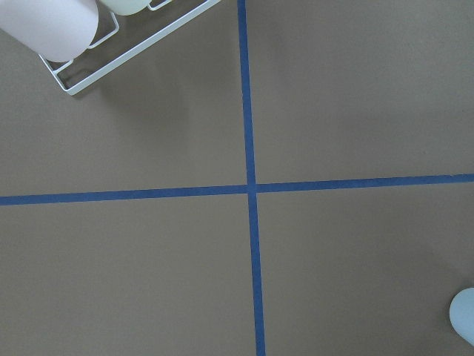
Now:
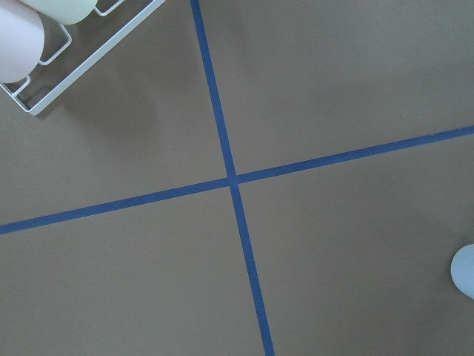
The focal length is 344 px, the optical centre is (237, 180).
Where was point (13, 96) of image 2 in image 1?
[54, 73]
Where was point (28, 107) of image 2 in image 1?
[66, 87]
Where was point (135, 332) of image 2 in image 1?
[134, 320]
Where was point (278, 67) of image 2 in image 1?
[312, 87]
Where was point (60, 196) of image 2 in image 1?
[83, 177]
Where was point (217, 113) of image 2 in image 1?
[246, 121]
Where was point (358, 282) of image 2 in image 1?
[357, 307]
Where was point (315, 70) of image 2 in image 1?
[347, 95]
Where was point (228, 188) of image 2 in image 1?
[246, 195]
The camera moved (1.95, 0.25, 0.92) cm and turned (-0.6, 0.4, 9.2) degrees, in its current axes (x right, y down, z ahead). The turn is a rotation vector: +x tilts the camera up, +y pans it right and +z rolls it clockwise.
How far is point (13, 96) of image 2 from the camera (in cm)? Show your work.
Match in image 1: (54, 73)
Lens distortion: small
With the camera's turn undone = (54, 73) rotated by (0.6, -0.4, -9.2) degrees = (35, 100)
Parallax in x = 35 - 13 = 22 px
Pixels from centre = 35 - 237 = -202 px
Depth = (focal length * move right - pixels from centre * move ahead) / parallax = (344 * 1.95 - (-202) * 0.92) / 22 = (670.8 - (-185.84)) / 22 = 856.64 / 22 = 38.9 cm
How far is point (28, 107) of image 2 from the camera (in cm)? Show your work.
Match in image 1: (66, 87)
Lens distortion: small
With the camera's turn undone = (66, 87) rotated by (0.6, -0.4, -9.2) degrees = (50, 112)
Parallax in x = 50 - 28 = 22 px
Pixels from centre = 50 - 237 = -187 px
Depth = (focal length * move right - pixels from centre * move ahead) / parallax = (344 * 1.95 - (-187) * 0.92) / 22 = (670.8 - (-172.04)) / 22 = 842.84 / 22 = 38.3 cm
